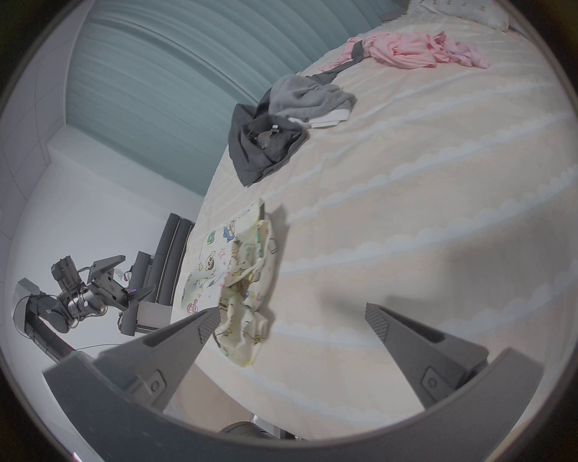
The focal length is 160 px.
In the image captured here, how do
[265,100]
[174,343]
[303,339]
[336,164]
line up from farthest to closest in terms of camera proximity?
[265,100] > [336,164] > [303,339] > [174,343]

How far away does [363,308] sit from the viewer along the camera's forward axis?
0.397 ft

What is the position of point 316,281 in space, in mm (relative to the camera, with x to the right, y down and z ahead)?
(31, 55, 165)

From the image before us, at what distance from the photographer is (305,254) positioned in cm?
19.0

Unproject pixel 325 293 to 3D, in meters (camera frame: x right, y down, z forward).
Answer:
(0.039, 0.063, 0.152)

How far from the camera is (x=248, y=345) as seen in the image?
165 mm

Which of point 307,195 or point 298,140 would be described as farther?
point 298,140

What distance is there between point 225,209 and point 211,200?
287mm

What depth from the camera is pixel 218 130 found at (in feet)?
4.62

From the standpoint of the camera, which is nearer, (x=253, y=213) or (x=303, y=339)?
(x=303, y=339)

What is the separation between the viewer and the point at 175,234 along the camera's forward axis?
5.962ft

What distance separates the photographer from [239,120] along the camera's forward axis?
0.34 metres

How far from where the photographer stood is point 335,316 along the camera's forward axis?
13.4 cm

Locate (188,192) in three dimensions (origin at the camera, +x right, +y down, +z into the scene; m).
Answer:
(-1.530, -0.597, 2.106)

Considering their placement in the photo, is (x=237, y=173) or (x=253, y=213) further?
(x=237, y=173)

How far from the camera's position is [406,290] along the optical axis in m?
0.10

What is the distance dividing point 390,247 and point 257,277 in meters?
0.16

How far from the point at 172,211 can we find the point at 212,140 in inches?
44.05

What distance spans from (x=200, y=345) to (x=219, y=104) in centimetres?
177.6

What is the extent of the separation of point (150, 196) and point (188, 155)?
76.3 centimetres

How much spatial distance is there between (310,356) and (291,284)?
0.09m

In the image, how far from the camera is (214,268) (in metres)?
0.31

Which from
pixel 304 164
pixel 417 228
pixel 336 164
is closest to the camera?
pixel 417 228
